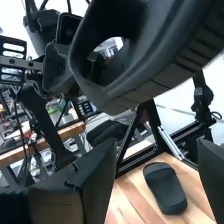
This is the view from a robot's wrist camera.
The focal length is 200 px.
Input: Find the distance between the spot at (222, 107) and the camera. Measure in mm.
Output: around 3147 mm
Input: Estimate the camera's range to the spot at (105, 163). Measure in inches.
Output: around 3.3 in
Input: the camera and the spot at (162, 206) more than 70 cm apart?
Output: no
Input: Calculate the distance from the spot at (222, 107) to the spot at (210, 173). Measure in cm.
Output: around 355.7 cm
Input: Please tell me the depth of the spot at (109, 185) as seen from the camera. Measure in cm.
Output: around 9.3 cm
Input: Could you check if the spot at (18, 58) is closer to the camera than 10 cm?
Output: no
